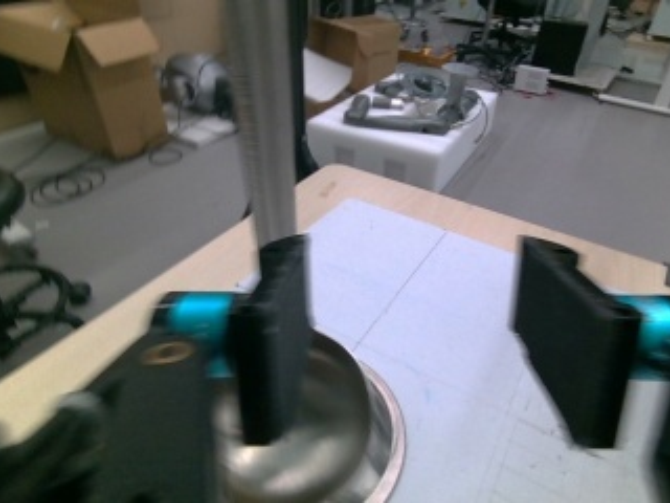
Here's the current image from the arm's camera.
Need to know if point (x=495, y=137) is further from the camera than point (x=620, y=181). Write 1 for yes and 0 for no.
=> 1
Need to know if point (x=68, y=59) is further from the camera than point (x=488, y=47). Write 1 for yes and 0 for no.
=> 0
Need to know if point (x=400, y=411) is further from the camera than point (x=480, y=66). Write 1 for yes and 0 for no.
=> 0
I want to know how far point (x=495, y=137) is from point (x=400, y=411). In m, please. A rough figure will do. Just the number.
=> 2.3
